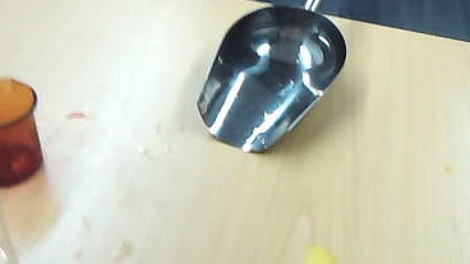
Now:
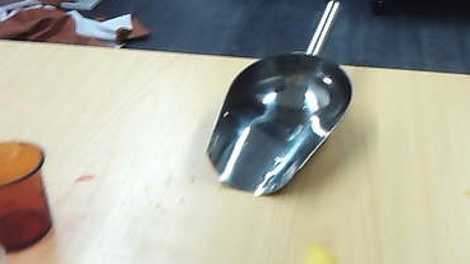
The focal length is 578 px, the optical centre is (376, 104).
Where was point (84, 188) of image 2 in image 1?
[75, 125]
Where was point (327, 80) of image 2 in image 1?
[323, 39]
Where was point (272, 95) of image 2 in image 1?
[266, 46]
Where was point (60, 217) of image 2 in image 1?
[51, 154]
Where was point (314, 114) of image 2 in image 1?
[307, 71]
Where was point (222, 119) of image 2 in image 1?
[215, 68]
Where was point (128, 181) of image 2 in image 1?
[119, 123]
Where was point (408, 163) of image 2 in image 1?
[394, 132]
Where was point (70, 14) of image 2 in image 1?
out of view
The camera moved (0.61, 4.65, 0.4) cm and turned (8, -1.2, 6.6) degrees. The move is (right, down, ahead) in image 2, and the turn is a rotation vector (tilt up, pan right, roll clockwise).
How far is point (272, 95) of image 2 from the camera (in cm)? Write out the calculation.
Same point in image 1: (266, 46)
Lens distortion: small
Corrected for the turn = (266, 46) rotated by (-8, 1.2, -6.6) degrees = (278, 139)
Shift in y = 139 − 95 = 44 px
Pixels from centre = 139 − 104 = 35 px
Depth = (focal length × move down − pixels from centre × move ahead) / shift = (578 × 4.65 − 35 × 0.4) / 44 = (2687.7 − 14) / 44 = 2673.7 / 44 = 60.8 cm
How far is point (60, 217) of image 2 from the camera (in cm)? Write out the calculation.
Same point in image 1: (51, 154)
Lens distortion: small
Corrected for the turn = (51, 154) rotated by (-8, 1.2, -6.6) degrees = (71, 273)
Shift in y = 273 − 217 = 56 px
Pixels from centre = 273 − 104 = 169 px
Depth = (focal length × move down − pixels from centre × move ahead) / shift = (578 × 4.65 − 169 × 0.4) / 56 = (2687.7 − 67.6) / 56 = 2620.1 / 56 = 46.8 cm
